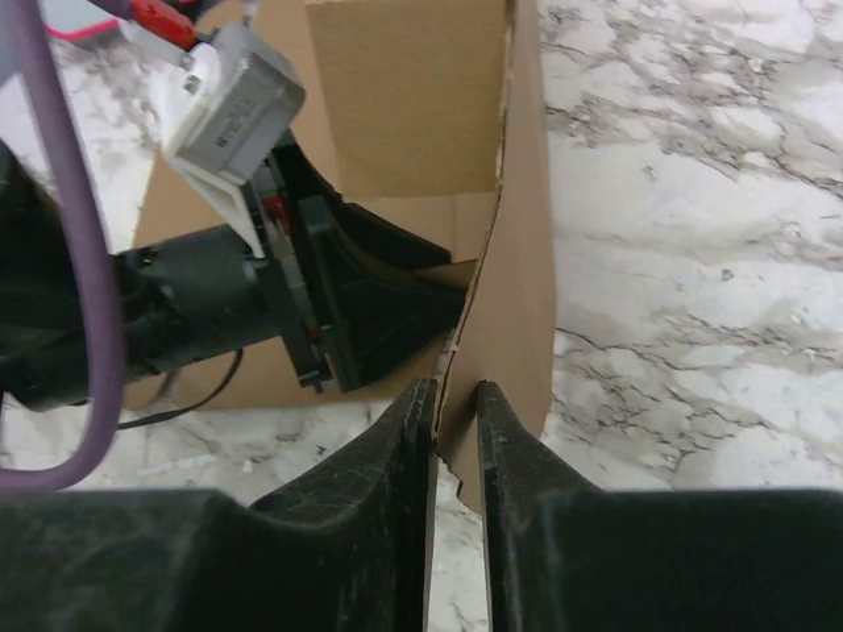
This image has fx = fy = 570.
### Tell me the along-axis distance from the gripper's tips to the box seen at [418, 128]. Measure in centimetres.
6.5

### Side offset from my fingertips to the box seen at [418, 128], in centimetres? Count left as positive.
1.2

